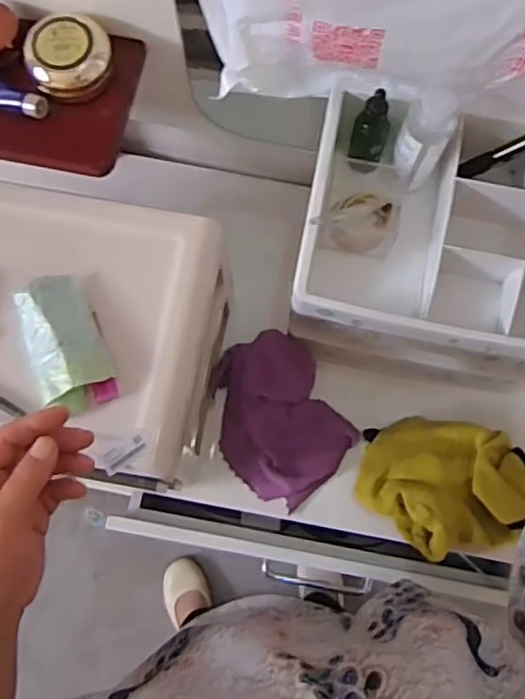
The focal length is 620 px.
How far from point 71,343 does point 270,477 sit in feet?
0.895

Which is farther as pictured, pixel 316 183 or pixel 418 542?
pixel 418 542

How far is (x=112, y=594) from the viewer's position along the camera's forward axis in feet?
4.665

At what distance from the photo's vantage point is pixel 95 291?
541mm

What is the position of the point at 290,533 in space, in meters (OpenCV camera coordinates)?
(0.035, 0.231, 0.781)

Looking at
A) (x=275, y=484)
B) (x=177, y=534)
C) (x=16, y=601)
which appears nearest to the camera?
(x=16, y=601)

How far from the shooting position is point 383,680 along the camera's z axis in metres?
0.314

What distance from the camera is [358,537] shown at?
78.3cm

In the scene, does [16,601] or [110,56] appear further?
[110,56]

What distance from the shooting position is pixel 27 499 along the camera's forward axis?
15.28 inches

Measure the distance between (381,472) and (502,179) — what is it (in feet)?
1.060

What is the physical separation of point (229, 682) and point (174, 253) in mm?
343

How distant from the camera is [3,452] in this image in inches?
15.94

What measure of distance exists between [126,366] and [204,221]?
14.8 centimetres

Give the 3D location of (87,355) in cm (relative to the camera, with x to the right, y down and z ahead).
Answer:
(-14.2, 0.5, 51.4)

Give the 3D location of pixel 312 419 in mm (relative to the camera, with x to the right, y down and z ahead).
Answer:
(56, 78, 687)

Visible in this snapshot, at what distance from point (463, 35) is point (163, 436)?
0.378 metres

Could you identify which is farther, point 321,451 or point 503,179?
point 321,451

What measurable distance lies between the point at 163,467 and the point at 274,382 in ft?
0.643

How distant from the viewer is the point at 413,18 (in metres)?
0.424

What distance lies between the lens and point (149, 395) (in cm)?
51.7

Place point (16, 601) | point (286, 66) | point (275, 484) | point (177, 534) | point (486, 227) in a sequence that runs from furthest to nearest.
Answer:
point (177, 534)
point (275, 484)
point (486, 227)
point (286, 66)
point (16, 601)

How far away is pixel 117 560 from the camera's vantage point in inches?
56.40
